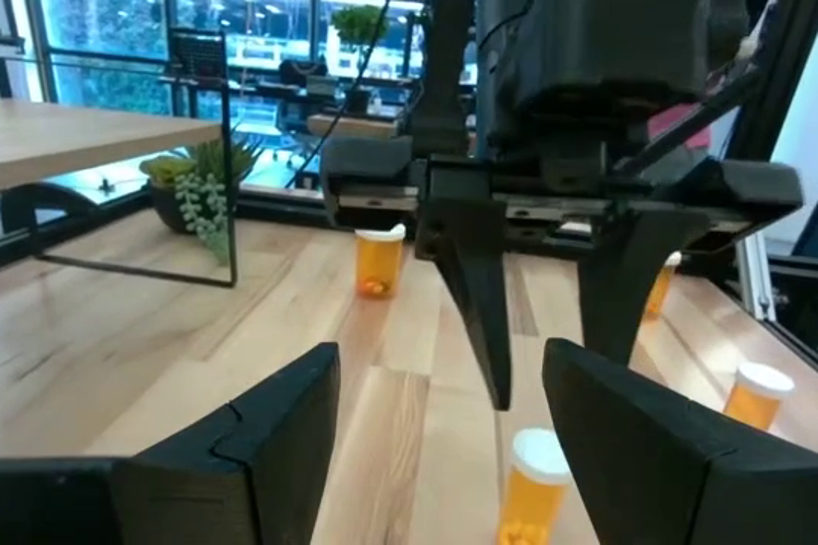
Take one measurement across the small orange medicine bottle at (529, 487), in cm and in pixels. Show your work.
Physical span ≈ 2.3 cm
Edges: (506, 483), (563, 493)
Apparent span = √((563 - 506)² + (493 - 483)²) = 58 px
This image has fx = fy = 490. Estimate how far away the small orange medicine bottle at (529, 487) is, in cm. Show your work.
Depth = focal length × physical span / apparent span = 490 × 2.3 / 58 = 19.4 cm
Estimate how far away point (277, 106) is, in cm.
353.5
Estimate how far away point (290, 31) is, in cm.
338.6
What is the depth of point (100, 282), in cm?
43.7
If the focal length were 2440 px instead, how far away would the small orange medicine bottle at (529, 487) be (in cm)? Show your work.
Depth = focal length × physical span / apparent span = 2440 × 2.3 / 58 = 96.8 cm
